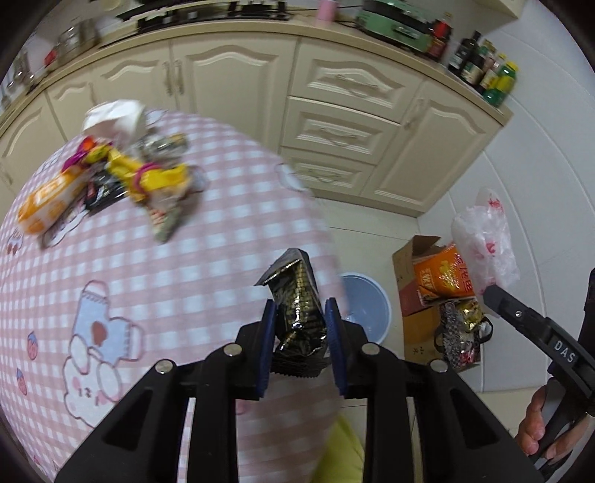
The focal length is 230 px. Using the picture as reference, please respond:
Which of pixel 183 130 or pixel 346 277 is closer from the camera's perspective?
pixel 183 130

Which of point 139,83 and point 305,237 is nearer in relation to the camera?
point 305,237

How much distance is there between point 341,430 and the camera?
0.29 metres

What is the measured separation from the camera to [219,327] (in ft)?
0.49

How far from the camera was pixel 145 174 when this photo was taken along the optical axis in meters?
0.14

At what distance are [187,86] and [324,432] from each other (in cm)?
91.1

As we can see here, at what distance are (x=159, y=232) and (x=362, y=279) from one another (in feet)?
2.07

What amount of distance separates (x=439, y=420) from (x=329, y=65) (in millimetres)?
765

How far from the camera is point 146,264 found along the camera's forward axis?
15.8 centimetres

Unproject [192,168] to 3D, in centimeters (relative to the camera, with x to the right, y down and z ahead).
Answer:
(-11.0, -8.3, 20.7)

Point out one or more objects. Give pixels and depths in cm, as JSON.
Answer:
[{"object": "black foil wrapper", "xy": [298, 312], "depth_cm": 10.8}, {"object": "pink checked tablecloth", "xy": [186, 268], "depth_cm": 16.3}]

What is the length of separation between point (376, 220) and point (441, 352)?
2.425 feet

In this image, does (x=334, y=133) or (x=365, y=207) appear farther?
(x=365, y=207)

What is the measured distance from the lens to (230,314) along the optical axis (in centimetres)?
15.4

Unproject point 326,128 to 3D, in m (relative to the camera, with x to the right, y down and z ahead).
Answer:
(0.096, -0.431, 0.739)

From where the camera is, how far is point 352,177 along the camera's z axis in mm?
959

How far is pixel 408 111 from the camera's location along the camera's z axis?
2.041ft

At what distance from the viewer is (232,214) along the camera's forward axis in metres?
0.19
